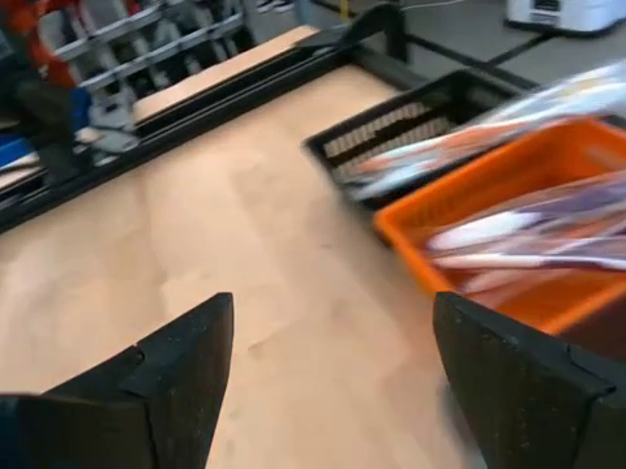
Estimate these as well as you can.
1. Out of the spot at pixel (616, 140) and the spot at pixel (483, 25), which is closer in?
spot at pixel (616, 140)
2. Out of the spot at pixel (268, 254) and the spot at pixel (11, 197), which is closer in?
spot at pixel (268, 254)
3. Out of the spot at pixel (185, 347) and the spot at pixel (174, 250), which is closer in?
spot at pixel (185, 347)
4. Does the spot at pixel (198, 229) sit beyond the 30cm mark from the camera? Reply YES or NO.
YES
